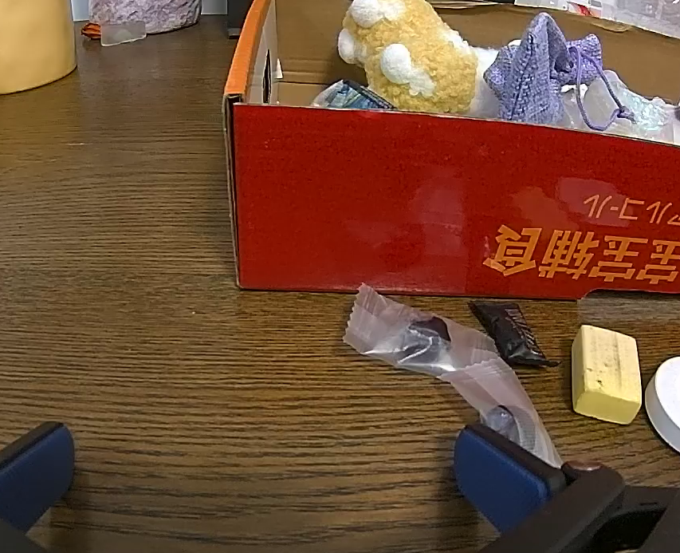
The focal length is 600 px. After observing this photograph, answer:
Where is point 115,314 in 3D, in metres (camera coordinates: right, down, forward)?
(-0.076, 0.013, 0.193)

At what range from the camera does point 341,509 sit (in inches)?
5.62

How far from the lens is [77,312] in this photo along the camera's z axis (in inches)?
7.56

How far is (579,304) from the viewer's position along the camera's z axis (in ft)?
0.714

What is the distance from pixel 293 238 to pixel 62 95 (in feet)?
0.868

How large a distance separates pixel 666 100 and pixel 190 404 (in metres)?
0.412

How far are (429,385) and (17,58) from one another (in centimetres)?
35.7

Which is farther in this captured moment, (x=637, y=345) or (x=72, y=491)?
(x=637, y=345)

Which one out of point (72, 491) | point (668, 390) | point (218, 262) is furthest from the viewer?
point (218, 262)

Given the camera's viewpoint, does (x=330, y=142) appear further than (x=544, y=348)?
No

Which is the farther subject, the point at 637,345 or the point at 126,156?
the point at 126,156

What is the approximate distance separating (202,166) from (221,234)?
6.3 cm

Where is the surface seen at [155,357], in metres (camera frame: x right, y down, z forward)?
(-0.057, 0.025, 0.180)

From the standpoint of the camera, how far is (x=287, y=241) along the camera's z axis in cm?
19.4

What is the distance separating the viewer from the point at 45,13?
1.156ft

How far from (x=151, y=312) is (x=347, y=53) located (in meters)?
0.209

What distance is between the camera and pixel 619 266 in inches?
8.15

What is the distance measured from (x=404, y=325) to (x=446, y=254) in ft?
0.105

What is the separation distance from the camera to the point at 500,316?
7.90 inches

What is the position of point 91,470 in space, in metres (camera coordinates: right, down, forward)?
(-0.065, 0.052, 0.143)

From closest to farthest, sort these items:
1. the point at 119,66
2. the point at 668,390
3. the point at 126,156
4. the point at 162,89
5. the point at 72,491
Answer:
the point at 72,491
the point at 668,390
the point at 126,156
the point at 162,89
the point at 119,66

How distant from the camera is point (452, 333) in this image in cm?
18.8

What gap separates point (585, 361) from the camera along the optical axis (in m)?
0.176
